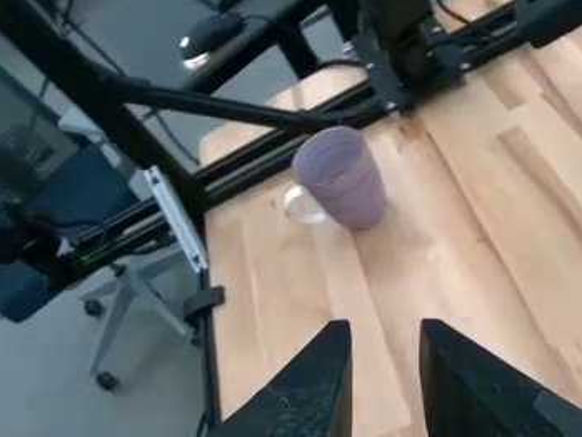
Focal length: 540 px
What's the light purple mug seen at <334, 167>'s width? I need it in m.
It measures about 0.102 meters.
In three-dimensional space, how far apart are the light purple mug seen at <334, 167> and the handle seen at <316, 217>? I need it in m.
Close to 0.065 meters.
